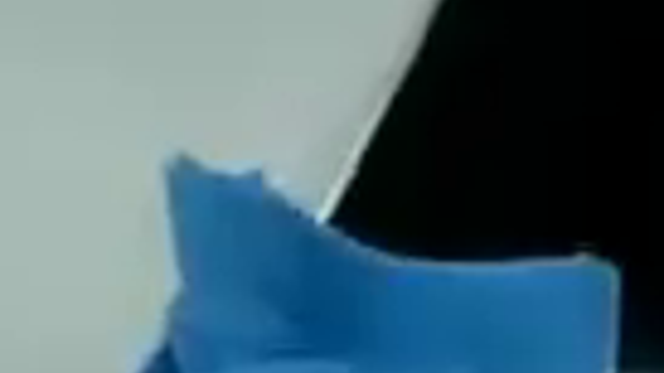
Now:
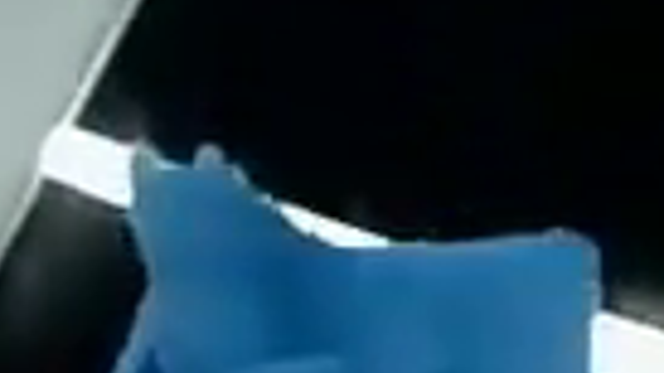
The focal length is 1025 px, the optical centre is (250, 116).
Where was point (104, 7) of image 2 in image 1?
[273, 146]
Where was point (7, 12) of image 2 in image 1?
[154, 139]
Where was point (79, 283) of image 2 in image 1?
out of view
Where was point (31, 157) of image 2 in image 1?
hidden
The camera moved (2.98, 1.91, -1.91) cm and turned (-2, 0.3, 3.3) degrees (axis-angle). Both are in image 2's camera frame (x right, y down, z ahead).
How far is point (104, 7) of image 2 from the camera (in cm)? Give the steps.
Same point in image 1: (273, 146)
Lens distortion: small
With the camera's turn undone = (273, 146) rotated by (2, -0.3, -3.3) degrees = (268, 109)
Disparity in x = 268 − 104 = 164 px
Pixels from centre = 268 − 250 = 18 px
Depth = (focal length × move right − pixels from centre × move ahead) ÷ disparity = (1025 × 2.98 − 18 × (-1.91)) ÷ 164 = (3054.5 − (-34.38)) ÷ 164 = 3088.88 ÷ 164 = 18.8 cm
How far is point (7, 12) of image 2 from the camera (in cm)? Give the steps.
Same point in image 1: (154, 139)
Lens distortion: small
With the camera's turn undone = (154, 139) rotated by (2, -0.3, -3.3) degrees = (149, 109)
Disparity in x = 149 − 7 = 142 px
Pixels from centre = 149 − 250 = -101 px
Depth = (focal length × move right − pixels from centre × move ahead) ÷ disparity = (1025 × 2.98 − (-101) × (-1.91)) ÷ 142 = (3054.5 − 192.91) ÷ 142 = 2861.59 ÷ 142 = 20.2 cm
